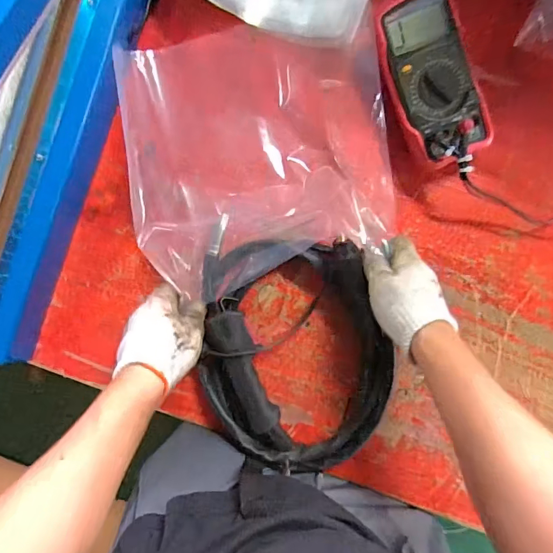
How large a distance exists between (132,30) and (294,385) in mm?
472

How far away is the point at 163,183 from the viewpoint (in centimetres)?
54.4

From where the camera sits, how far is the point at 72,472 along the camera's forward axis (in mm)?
334

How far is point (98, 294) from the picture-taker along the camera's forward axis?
0.56 m

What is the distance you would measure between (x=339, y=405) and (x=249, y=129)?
37.4 centimetres

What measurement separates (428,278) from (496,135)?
240mm

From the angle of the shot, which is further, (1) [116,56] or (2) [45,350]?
(2) [45,350]

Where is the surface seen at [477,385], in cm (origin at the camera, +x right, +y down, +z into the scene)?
(17.7, 9.5, 37.8)

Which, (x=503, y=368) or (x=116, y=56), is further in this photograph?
(x=503, y=368)

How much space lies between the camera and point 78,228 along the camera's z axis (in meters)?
0.54

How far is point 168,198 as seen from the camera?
21.50 inches

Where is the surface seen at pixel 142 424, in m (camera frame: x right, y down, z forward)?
(-0.124, 0.137, 0.399)

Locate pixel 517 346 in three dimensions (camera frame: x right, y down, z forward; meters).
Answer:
(0.316, 0.092, 0.567)

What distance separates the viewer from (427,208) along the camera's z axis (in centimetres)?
55.5

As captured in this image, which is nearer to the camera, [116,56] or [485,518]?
[485,518]

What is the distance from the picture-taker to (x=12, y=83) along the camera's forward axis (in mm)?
480

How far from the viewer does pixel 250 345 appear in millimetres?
526

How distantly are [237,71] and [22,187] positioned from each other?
287 mm

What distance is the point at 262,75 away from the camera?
0.54 m

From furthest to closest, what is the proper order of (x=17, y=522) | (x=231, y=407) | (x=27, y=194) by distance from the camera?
(x=231, y=407) → (x=27, y=194) → (x=17, y=522)

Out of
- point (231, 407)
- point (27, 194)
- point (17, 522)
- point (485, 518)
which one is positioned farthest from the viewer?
point (231, 407)

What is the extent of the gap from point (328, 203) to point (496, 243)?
226 millimetres

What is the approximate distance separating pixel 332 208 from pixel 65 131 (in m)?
0.32
